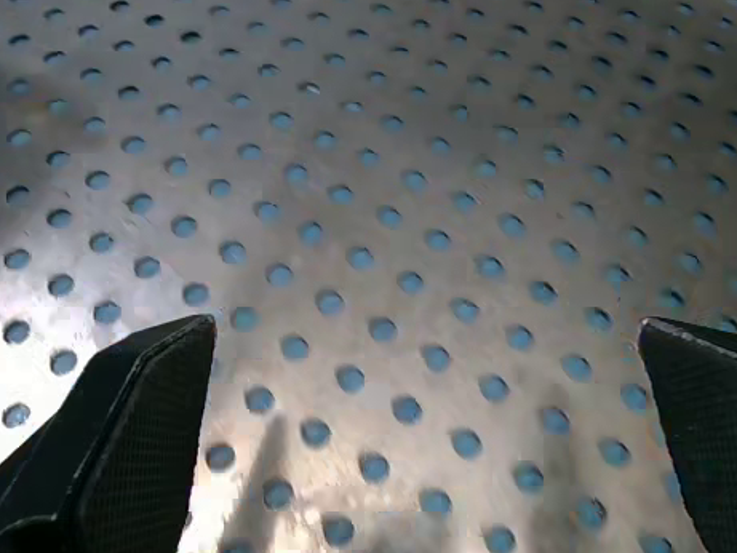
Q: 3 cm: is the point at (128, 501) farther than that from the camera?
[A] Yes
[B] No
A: [A] Yes
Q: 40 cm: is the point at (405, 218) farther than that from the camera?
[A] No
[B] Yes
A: [A] No
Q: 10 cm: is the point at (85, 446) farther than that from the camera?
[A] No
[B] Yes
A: [A] No
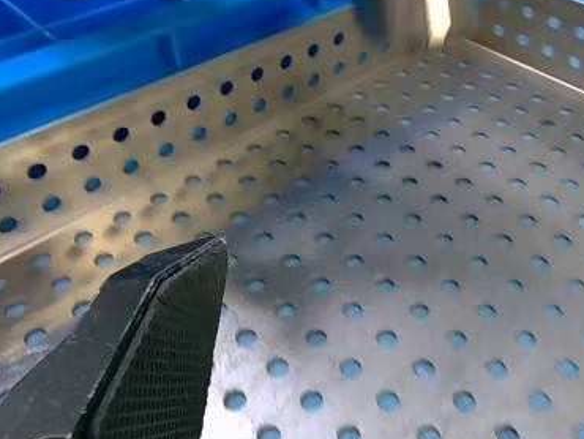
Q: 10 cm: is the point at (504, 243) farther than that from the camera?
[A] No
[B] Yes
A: [B] Yes
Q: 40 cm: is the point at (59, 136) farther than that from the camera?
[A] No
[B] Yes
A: [A] No
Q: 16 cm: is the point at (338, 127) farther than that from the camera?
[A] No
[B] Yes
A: [B] Yes
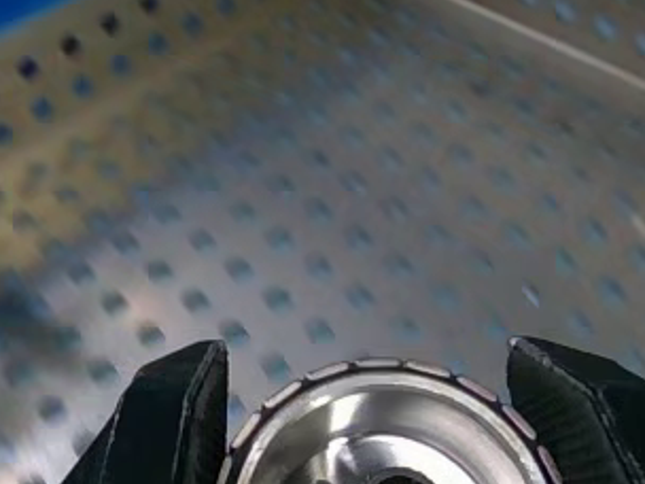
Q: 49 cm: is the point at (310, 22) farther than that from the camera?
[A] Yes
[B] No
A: [B] No
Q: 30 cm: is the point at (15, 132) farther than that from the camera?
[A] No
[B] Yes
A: [A] No
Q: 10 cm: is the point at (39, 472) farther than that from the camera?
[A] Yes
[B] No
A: [A] Yes
